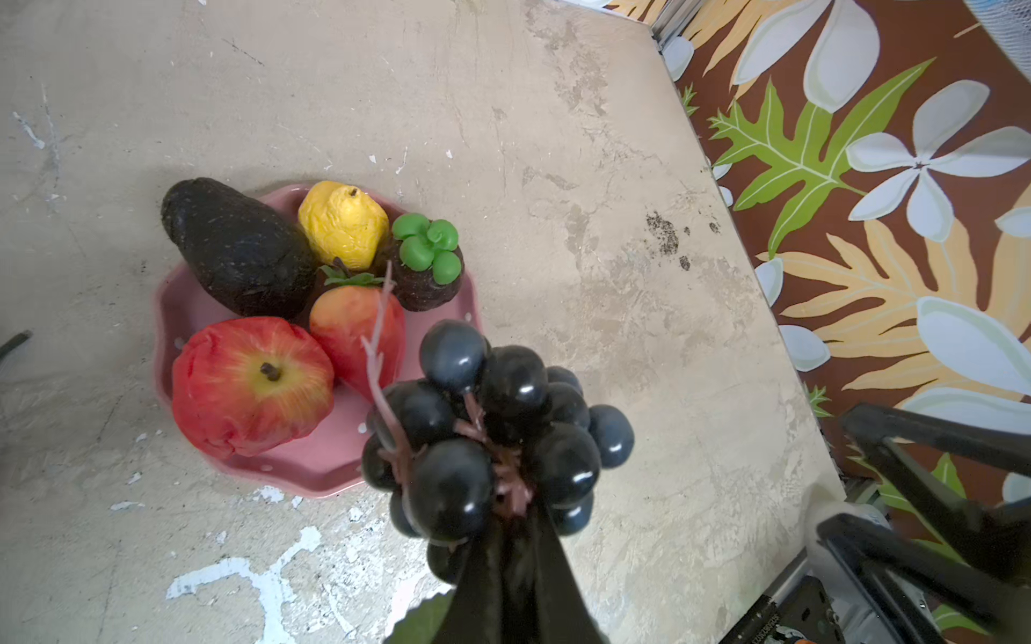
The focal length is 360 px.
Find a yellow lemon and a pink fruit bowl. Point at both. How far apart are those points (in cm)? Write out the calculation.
Yellow lemon: pixel (341, 218), depth ≈ 22.2 cm
Pink fruit bowl: pixel (313, 466), depth ≈ 22.4 cm
Gap across the image ≈ 14.5 cm
Depth gap = 22.4 − 22.2 = 0.2 cm
Straight-line distance = √(gap across the image² + depth gap²) = √(14.5² + 0.2²) = 14.5 cm
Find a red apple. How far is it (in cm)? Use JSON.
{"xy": [252, 372], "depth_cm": 16.8}
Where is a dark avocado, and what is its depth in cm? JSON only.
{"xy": [248, 256], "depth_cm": 19.2}
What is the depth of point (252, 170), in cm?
26.6
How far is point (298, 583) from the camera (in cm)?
21.4
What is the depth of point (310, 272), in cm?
21.8
